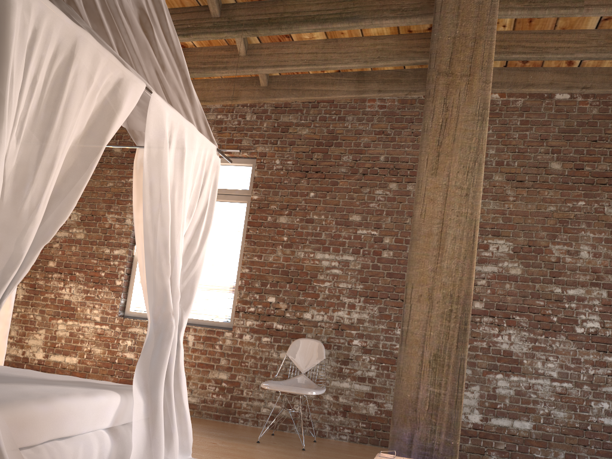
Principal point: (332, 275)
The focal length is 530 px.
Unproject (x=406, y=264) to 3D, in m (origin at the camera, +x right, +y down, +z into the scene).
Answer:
(0.70, -0.10, 4.94)

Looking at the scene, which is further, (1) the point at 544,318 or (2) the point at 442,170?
(1) the point at 544,318

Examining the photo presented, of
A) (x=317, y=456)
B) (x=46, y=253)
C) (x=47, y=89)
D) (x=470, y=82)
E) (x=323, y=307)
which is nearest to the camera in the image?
(x=47, y=89)

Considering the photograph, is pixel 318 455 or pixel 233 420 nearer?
pixel 318 455

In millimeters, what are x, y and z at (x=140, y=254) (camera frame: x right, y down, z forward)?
(-1255, -132, 3442)

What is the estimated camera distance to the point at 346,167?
5207 mm

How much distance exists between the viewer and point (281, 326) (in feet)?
16.8

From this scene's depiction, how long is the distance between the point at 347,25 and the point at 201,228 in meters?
2.01

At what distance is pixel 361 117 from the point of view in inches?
206

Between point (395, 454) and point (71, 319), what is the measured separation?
15.1 ft

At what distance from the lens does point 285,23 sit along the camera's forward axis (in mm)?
4176

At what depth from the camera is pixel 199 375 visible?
5236 mm

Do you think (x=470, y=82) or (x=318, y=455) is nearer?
(x=470, y=82)

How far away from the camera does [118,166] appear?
5.77 m

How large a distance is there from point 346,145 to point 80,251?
3.08m

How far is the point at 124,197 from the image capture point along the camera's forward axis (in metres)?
5.70

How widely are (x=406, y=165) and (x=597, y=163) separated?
170cm

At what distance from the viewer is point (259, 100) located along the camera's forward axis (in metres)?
5.45

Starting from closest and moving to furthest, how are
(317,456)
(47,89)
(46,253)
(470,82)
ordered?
(47,89)
(470,82)
(317,456)
(46,253)

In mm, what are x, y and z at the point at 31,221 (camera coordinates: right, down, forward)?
(-1158, -207, 2032)

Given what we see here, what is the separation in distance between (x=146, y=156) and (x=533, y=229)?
3.40m

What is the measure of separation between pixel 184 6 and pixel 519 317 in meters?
3.90

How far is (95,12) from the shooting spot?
117 inches
